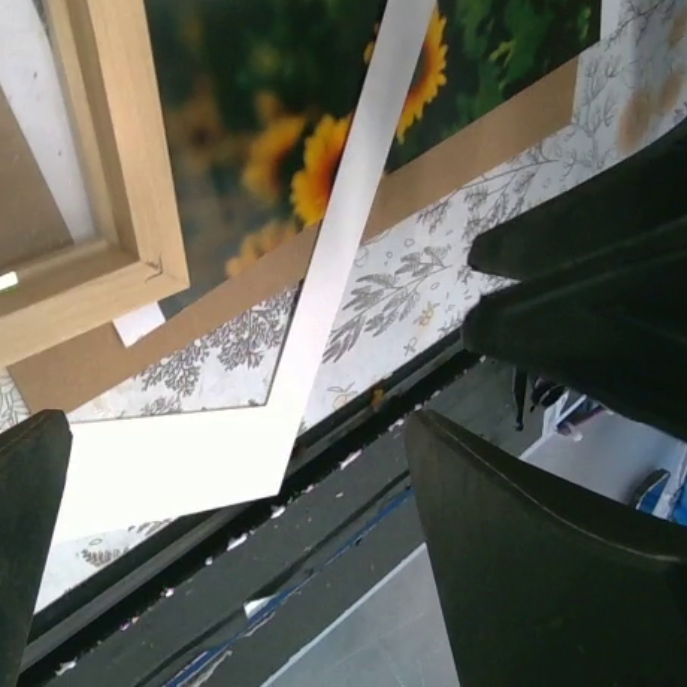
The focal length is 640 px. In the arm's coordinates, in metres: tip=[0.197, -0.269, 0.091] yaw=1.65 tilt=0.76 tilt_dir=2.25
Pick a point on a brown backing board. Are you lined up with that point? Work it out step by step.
Brown backing board: pixel (90, 365)
Where the gripper would land if lowered straight down: (110, 319)
Error right in the picture ~ -0.002 m
Error up in the picture ~ -0.022 m
Picture right, in the arm's axes = (cos(yaw), sin(yaw)) = (cos(1.65), sin(1.65)) = (-0.079, 0.997)
Picture up, in the arm's axes = (-sin(yaw), cos(yaw)) = (-0.997, -0.079)
Move = error right * picture right + error up * picture up = -0.002 * (-0.079, 0.997) + (-0.022) * (-0.997, -0.079) = (0.022, 0.000) m
Goal = tip + move = (0.197, -0.269) + (0.022, 0.000) = (0.219, -0.269) m
Length of the move = sqrt(0.022**2 + 0.000**2) = 0.022 m
Lined up (within 0.02 m)? 0.022 >= 0.02, so no
